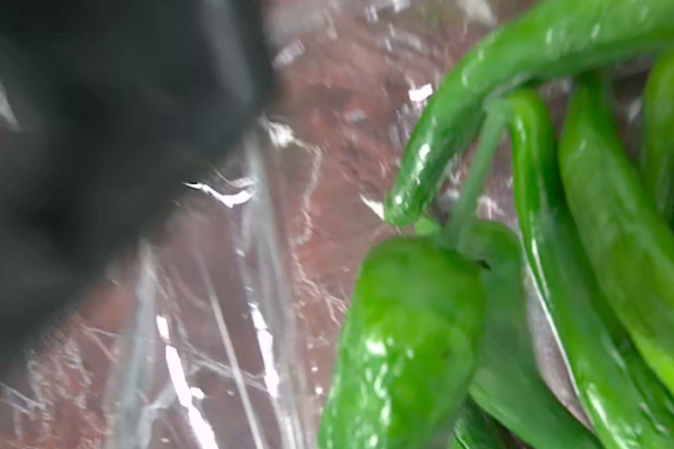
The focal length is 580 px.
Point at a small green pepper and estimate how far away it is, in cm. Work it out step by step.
Location: (389, 401)
Edges: (330, 385), (454, 422)
Size in pixels = sqrt((454 - 330)^2 + (422 - 385)^2) = 129 px
Real size ≈ 2.3 cm
Distance from the camera = focal length * real size / size in pixels = 580 * 2.3 / 129 = 10.3 cm
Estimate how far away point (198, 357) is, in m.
0.26
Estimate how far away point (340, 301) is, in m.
0.21
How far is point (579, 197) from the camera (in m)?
0.14
